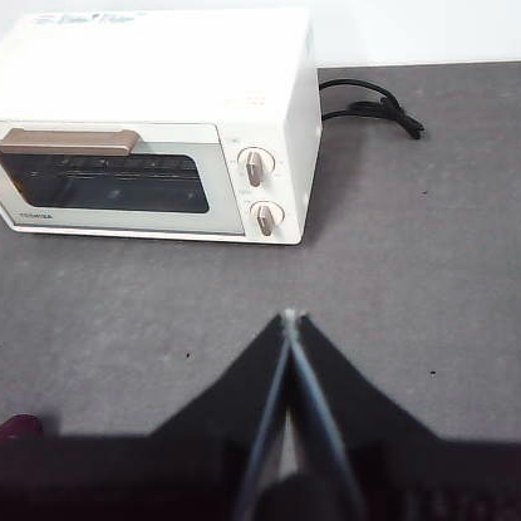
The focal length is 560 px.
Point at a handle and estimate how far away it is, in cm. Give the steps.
Position in the image: (21, 141)
Edge pixels: (0, 140), (135, 143)
Size in pixels = sqrt((135 - 0)**2 + (143 - 140)**2) = 135 px
True size ~ 13.6 cm
Depth = focal length * true size / size in pixels = 560 * 13.6 / 135 = 56.4 cm
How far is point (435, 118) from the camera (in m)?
0.805
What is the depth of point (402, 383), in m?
0.545
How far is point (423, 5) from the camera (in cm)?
83.0
